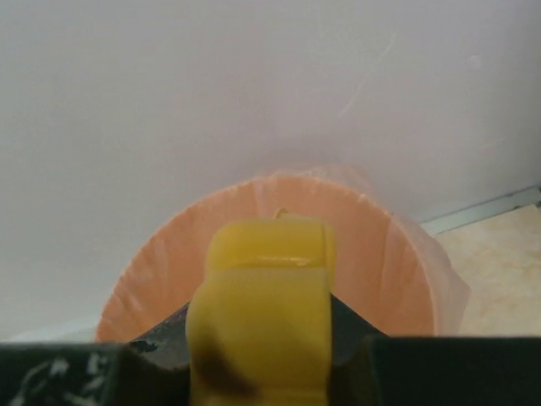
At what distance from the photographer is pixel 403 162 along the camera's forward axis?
48.6 centimetres

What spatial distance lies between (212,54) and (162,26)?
0.044 meters

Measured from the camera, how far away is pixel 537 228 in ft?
1.651

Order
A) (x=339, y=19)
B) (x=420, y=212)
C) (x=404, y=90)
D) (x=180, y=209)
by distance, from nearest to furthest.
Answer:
1. (x=339, y=19)
2. (x=404, y=90)
3. (x=180, y=209)
4. (x=420, y=212)

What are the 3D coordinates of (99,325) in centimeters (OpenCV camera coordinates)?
(-12.2, 8.7, 31.5)

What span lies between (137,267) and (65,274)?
26.6 centimetres

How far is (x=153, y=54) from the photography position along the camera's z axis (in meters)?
0.351

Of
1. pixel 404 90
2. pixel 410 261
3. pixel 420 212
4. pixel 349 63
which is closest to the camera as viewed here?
pixel 410 261

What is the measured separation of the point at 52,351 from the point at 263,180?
0.310 meters

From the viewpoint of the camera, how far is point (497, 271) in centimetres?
48.9

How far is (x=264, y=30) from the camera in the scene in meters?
0.348

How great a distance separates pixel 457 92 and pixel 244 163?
0.222m

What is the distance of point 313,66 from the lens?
0.380 meters

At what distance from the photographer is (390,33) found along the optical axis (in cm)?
36.4

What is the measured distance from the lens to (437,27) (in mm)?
366

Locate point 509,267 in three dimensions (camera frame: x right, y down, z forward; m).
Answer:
(0.270, 0.073, 0.488)

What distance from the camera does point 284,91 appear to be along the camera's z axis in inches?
15.54

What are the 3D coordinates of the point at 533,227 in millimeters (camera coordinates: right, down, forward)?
(310, 28, 506)

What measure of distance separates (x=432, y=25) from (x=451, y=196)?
0.806 feet

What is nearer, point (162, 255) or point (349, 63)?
point (162, 255)

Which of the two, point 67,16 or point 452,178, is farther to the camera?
point 452,178

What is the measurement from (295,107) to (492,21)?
18.4cm

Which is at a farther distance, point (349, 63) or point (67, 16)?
point (349, 63)
